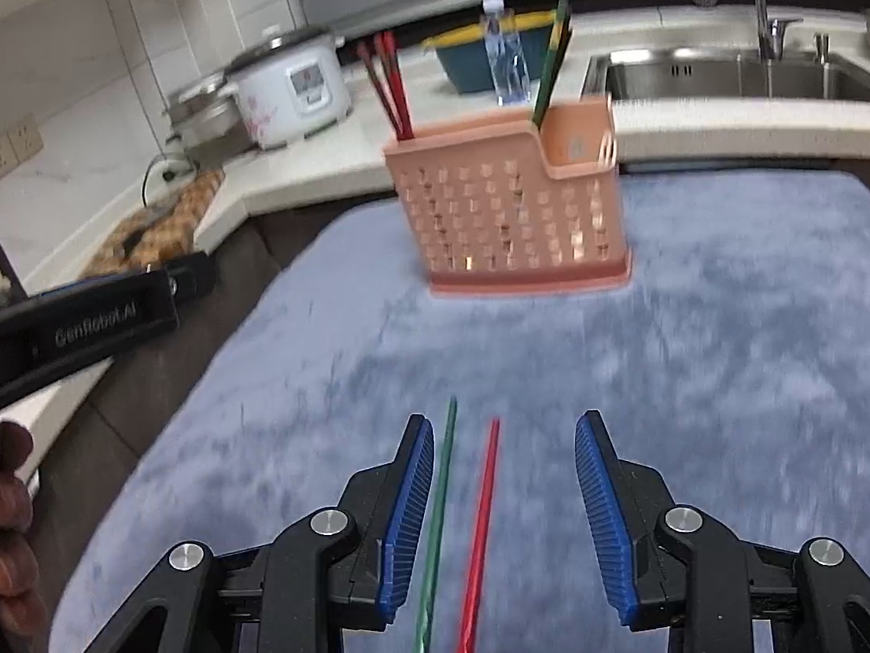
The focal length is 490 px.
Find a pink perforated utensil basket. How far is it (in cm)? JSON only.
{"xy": [511, 204], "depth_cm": 36.9}
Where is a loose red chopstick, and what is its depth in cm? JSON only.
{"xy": [473, 597], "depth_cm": 21.5}
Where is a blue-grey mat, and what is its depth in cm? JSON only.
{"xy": [735, 369], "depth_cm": 28.8}
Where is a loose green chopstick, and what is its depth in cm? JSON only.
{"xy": [431, 574], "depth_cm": 22.9}
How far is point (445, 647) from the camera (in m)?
0.197
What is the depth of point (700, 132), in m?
0.524
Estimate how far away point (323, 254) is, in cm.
58.2
